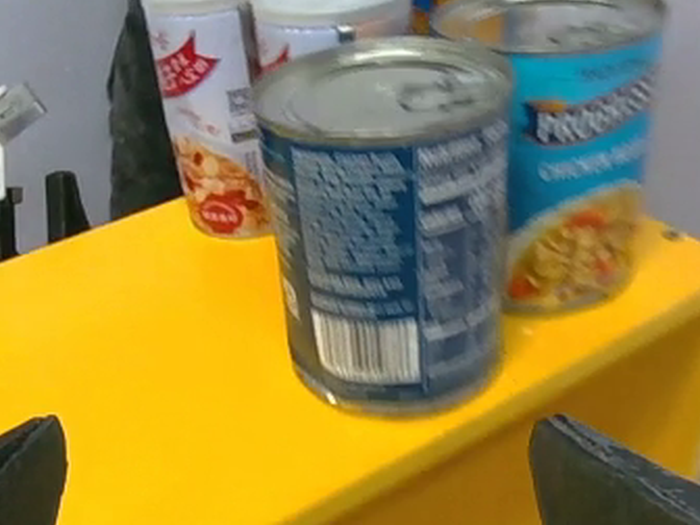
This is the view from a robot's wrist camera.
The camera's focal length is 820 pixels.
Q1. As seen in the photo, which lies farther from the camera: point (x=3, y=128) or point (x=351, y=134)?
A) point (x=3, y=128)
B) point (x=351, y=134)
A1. A)

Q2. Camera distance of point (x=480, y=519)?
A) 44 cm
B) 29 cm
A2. A)

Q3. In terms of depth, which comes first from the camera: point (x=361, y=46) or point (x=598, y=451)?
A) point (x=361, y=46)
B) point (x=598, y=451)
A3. B)

